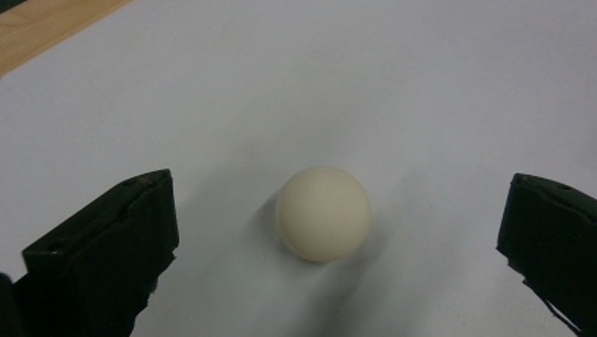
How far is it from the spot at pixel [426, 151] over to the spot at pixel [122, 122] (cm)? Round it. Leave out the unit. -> 17
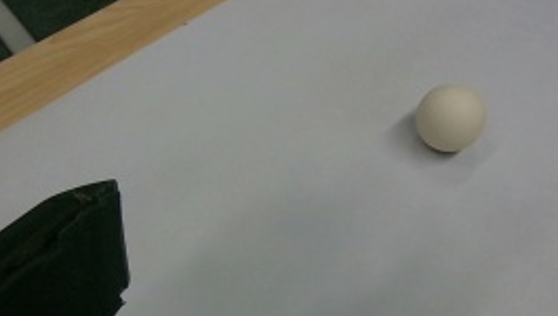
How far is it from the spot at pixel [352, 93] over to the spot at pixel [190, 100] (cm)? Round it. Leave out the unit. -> 11
